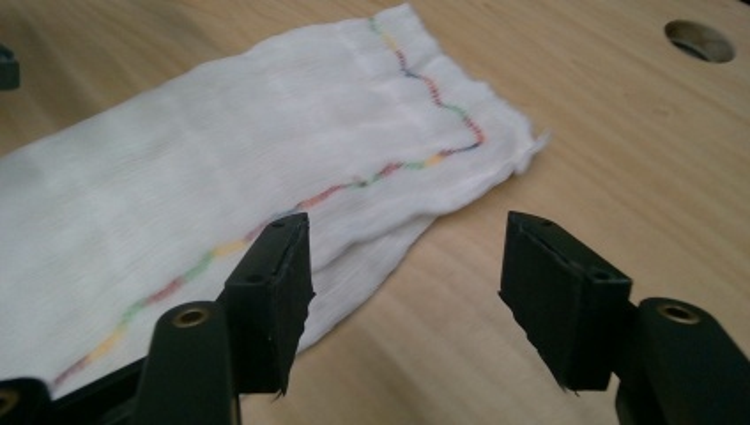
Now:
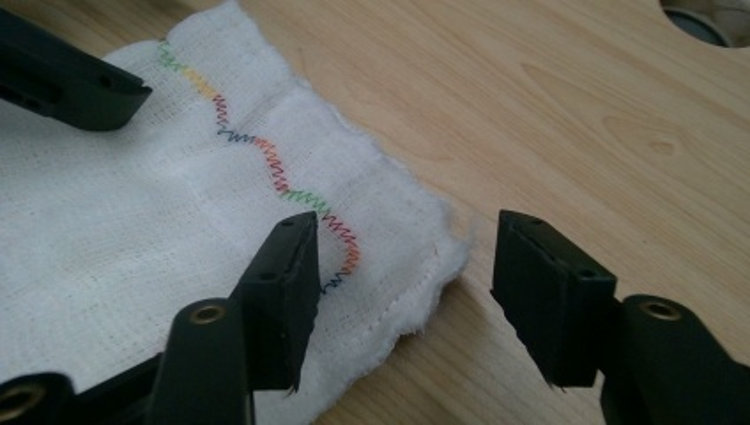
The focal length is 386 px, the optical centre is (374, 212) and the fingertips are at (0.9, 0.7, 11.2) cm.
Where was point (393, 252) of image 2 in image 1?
[502, 138]
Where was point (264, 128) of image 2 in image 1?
[426, 72]
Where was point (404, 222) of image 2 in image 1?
[508, 125]
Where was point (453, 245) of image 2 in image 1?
[534, 141]
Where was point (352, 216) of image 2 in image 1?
[480, 119]
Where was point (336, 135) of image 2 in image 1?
[467, 80]
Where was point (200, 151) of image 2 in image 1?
[392, 77]
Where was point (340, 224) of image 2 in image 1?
[473, 123]
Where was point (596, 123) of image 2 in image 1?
[619, 96]
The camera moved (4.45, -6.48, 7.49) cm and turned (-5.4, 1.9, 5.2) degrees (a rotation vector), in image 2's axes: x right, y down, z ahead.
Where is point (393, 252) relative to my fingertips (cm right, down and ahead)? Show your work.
Match in image 1: (502, 138)
Lens distortion: small
Corrected for the turn = (502, 138) rotated by (5.4, -1.9, -5.2) degrees = (482, 89)
Disparity in y = 89 - 252 = -163 px
Pixels from centre = 89 - 212 = -123 px
Depth = (focal length × move down - pixels from centre × move ahead) / disparity = (386 × (-6.48) - (-123) × 7.49) / (-163) = (-2501.28 - (-921.27)) / (-163) = -1580.01 / (-163) = 9.7 cm
Right of the camera = (x - centre x) × depth / focal length = (393 - 374) × 9.7 / 386 = 0.5 cm
Down from the camera = (y - centre y) × depth / focal length = (252 - 212) × 9.7 / 386 = 1.0 cm
Offset = (right, down, depth) - fingertips = (0.5, 1.0, 9.7) - (0.9, 0.7, 11.2) = (-0.4, 0.3, -1.5) cm
Would the fingertips close on that exact spot? yes
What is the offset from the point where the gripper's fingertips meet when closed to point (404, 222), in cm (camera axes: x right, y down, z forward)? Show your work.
Match in image 1: (508, 125)
Lens distortion: small
Corrected for the turn = (508, 125) rotated by (5.4, -1.9, -5.2) degrees = (487, 75)
Disparity in y = 75 - 222 = -147 px
Pixels from centre = 75 - 212 = -137 px
Depth = (focal length × move down - pixels from centre × move ahead) / disparity = (386 × (-6.48) - (-137) × 7.49) / (-147) = (-2501.28 - (-1026.13)) / (-147) = -1475.15 / (-147) = 10.0 cm
Right of the camera = (x - centre x) × depth / focal length = (404 - 374) × 10.0 / 386 = 0.8 cm
Down from the camera = (y - centre y) × depth / focal length = (222 - 212) × 10.0 / 386 = 0.3 cm
Offset = (right, down, depth) - fingertips = (0.8, 0.3, 10.0) - (0.9, 0.7, 11.2) = (-0.1, -0.4, -1.2) cm
Would the fingertips close on that exact spot? yes
